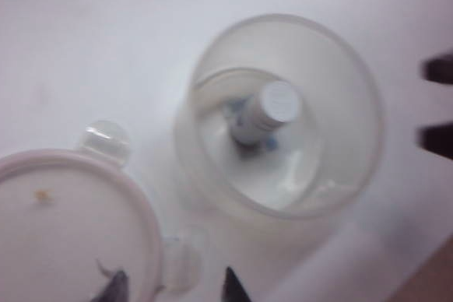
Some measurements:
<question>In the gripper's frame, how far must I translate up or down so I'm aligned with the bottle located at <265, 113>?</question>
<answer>down: 1.0 inches</answer>
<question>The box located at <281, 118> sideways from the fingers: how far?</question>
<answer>right: 2.3 inches</answer>
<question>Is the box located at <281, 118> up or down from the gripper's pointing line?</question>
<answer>down</answer>
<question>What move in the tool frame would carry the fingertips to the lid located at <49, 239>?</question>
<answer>left: 4.2 inches / down: 4.0 inches / forward: 4.7 inches</answer>
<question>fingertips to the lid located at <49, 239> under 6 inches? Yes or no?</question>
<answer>no</answer>
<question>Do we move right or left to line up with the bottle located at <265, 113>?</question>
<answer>right</answer>
